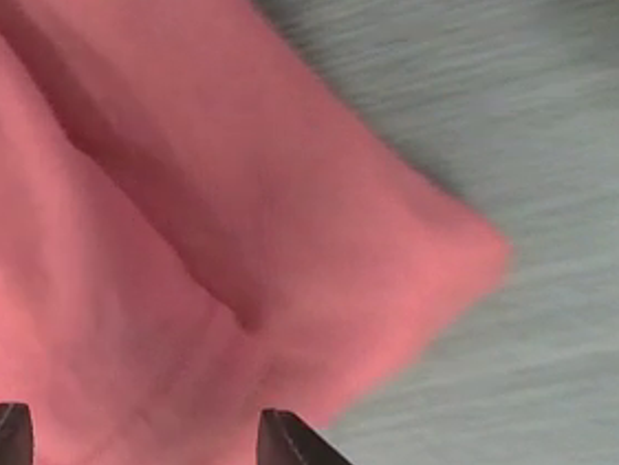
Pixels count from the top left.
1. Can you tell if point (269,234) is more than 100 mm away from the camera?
Yes
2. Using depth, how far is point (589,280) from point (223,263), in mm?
77
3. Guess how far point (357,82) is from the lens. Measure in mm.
186
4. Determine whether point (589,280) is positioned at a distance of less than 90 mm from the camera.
No
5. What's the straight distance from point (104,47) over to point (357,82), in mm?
53
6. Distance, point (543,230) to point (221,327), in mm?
69
